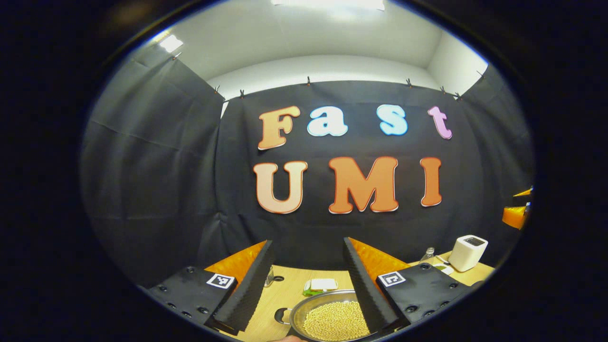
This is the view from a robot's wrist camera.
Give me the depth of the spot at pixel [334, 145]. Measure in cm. Around 81.6 centimeters
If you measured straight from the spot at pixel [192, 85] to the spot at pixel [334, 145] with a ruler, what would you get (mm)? Around 1167 millimeters
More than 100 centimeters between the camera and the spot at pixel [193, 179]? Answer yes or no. No
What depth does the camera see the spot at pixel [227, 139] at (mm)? Around 978 millimeters
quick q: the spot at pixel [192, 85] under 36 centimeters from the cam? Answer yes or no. No
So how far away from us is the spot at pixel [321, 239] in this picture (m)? Around 0.729 meters
